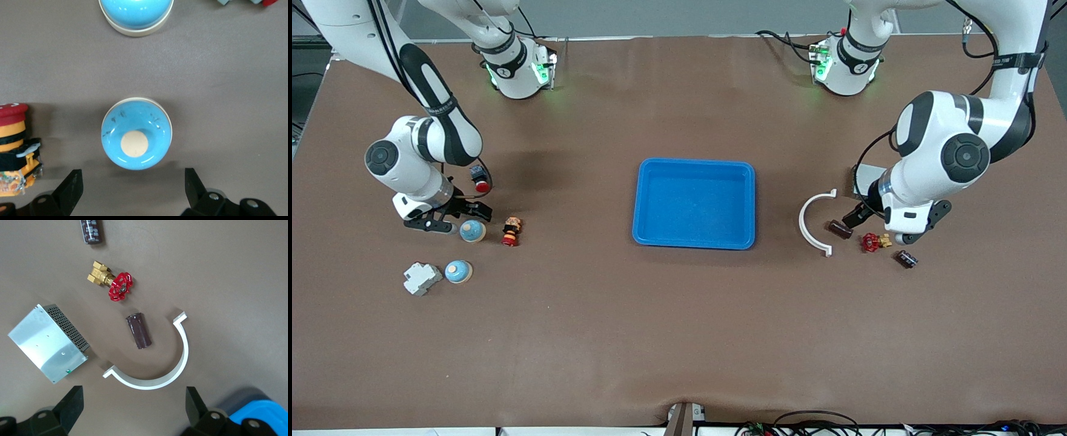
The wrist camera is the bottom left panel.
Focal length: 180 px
- I need the approach-axis distance from the fingertips to the brown electrolytic capacitor @ (138, 331).
- 14.9 centimeters.
- right of the claw: the grey metal box @ (47, 342)?
- No.
- Determine the axial distance between the fingertips and the white curved bracket @ (169, 377).
- 16.7 centimeters.
- What's the tool-frame vertical offset between the gripper's line and the brown electrolytic capacitor @ (138, 331)?
- Up by 4.7 centimeters.
- How deep is the grey metal box @ (47, 342) relative to the fingertips, in the gripper's pointing direction?
- 16.0 centimeters.
